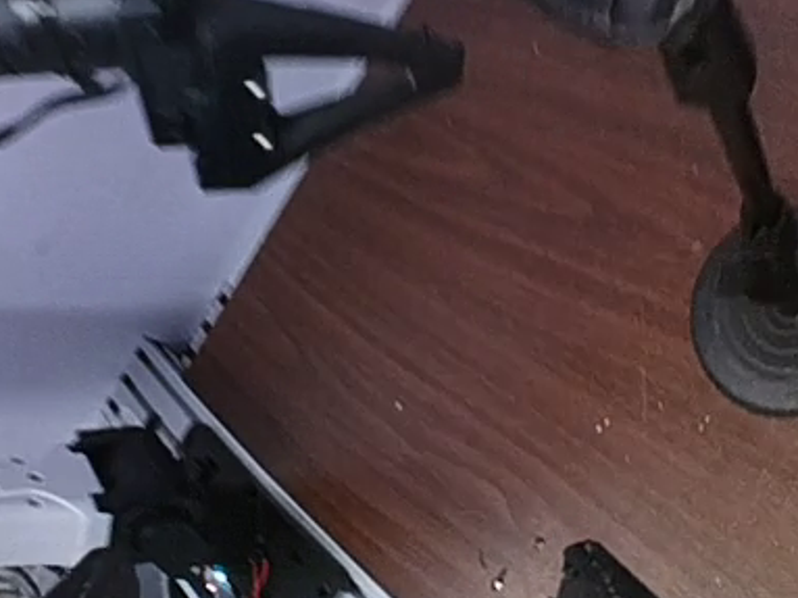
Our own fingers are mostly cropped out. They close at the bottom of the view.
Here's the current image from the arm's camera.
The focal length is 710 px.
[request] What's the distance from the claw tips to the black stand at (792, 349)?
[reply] 12.5 inches
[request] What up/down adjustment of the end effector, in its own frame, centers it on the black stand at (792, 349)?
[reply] down by 4.0 inches
